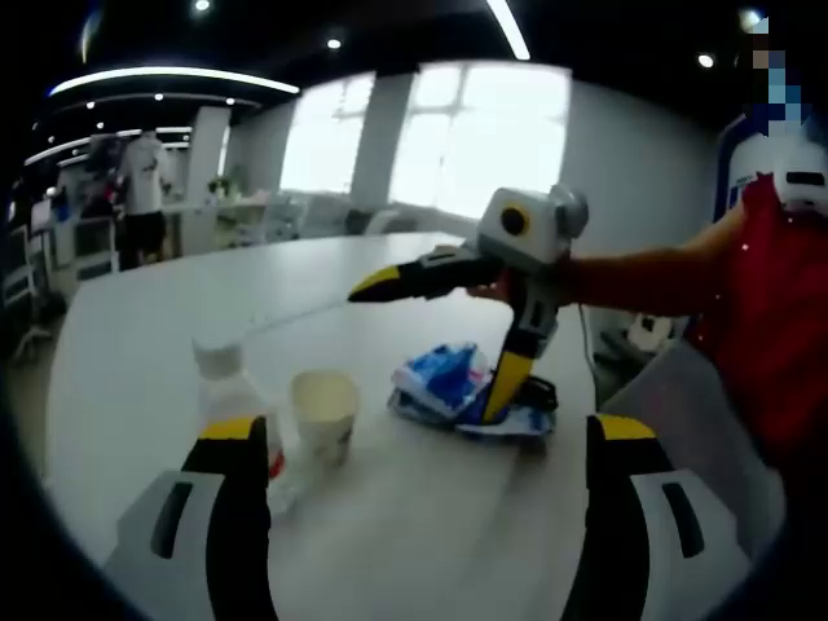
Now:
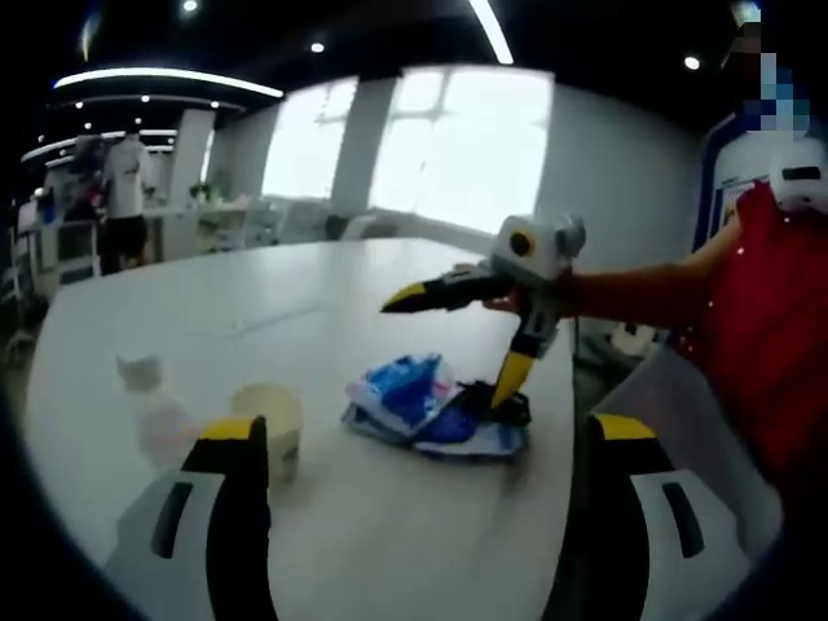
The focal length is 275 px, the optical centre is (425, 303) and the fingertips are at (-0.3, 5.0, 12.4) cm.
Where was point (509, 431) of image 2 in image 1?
[538, 414]
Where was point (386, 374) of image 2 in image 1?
[425, 363]
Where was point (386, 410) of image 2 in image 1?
[431, 394]
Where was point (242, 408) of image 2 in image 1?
[299, 394]
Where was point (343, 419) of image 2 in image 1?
[389, 404]
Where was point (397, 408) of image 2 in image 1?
[440, 392]
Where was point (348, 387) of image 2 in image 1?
[394, 374]
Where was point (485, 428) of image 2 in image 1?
[517, 412]
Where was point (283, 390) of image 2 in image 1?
[341, 375]
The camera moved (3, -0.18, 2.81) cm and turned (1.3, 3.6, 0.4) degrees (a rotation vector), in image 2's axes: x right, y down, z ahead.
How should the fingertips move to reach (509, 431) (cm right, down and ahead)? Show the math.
Match in image 1: (538, 414)
Lens distortion: too large to triangulate
Estimated depth ≈ 30.6 cm
Right of the camera ≈ 10.5 cm
Down from the camera ≈ 16.0 cm
From the fingertips = (right, down, depth) − fingertips = (10.5, 16.0, 30.6) − (-0.3, 5.0, 12.4) = (10.8, 11.0, 18.2) cm
Is that point where the fingertips would close? no
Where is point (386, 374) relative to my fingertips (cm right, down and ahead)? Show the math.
Match in image 1: (425, 363)
Lens distortion: too large to triangulate
Estimated depth ≈ 34.8 cm
Right of the camera ≈ -5.1 cm
Down from the camera ≈ 9.3 cm
From the fingertips = (right, down, depth) − fingertips = (-5.1, 9.3, 34.8) − (-0.3, 5.0, 12.4) = (-4.8, 4.3, 22.4) cm
Is that point where the fingertips would close? no
